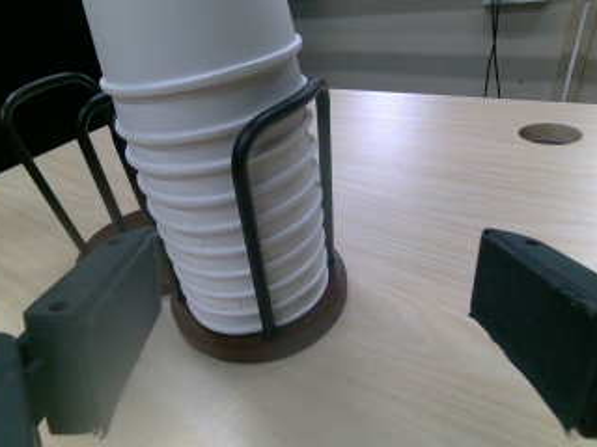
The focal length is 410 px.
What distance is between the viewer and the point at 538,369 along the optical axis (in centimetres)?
8.0

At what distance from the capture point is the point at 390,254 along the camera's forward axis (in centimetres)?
27.1

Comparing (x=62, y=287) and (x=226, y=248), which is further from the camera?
(x=226, y=248)

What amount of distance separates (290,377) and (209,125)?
0.423ft

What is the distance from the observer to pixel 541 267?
8.0 centimetres

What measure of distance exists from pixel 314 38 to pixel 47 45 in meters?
1.102

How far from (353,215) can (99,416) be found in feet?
0.856

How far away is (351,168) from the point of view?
377 millimetres

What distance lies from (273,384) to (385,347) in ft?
0.198

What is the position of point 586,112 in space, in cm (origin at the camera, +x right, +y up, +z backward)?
(28.1, 10.9, -40.7)

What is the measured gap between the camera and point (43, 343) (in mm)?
62

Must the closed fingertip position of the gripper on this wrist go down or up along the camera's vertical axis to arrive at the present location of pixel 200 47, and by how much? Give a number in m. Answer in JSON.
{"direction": "up", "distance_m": 0.066}

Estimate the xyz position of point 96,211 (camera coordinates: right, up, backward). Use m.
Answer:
(-0.192, 0.012, -0.374)

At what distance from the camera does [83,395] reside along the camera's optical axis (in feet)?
0.215

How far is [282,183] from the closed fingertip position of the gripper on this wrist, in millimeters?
66

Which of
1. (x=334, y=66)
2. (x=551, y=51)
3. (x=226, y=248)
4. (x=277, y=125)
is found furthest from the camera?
(x=334, y=66)

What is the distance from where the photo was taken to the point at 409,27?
4.740 ft

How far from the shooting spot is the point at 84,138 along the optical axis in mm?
203

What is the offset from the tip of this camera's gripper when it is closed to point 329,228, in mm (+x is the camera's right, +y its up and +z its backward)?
(14, 4, -116)

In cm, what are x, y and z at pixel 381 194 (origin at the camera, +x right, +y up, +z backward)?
(6.7, 2.3, -33.2)

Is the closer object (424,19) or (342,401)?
(342,401)

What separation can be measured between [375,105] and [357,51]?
47.46 inches

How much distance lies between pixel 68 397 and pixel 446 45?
5.250 feet

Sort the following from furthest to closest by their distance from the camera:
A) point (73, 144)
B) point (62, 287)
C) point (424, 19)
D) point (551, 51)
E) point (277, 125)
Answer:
point (424, 19) > point (551, 51) > point (73, 144) > point (277, 125) > point (62, 287)

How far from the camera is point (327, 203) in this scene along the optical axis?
21.8cm

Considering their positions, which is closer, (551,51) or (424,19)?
(551,51)

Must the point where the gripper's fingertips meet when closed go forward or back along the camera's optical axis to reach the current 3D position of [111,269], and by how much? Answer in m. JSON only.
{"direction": "back", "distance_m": 0.037}
